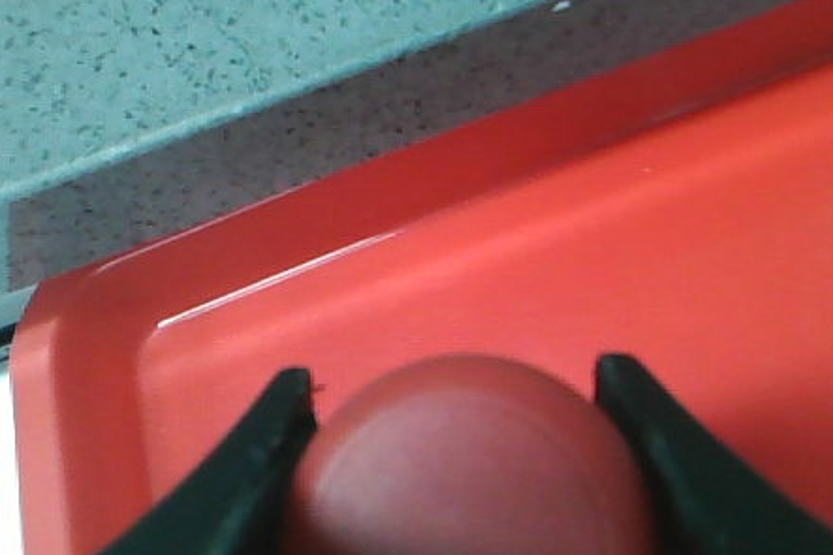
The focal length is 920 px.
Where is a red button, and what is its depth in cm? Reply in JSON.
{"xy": [472, 505], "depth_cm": 8.2}
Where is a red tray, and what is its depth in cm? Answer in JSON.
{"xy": [830, 239], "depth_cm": 26.4}
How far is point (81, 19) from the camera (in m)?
0.23
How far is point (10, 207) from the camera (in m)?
0.22
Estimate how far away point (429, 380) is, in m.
0.09
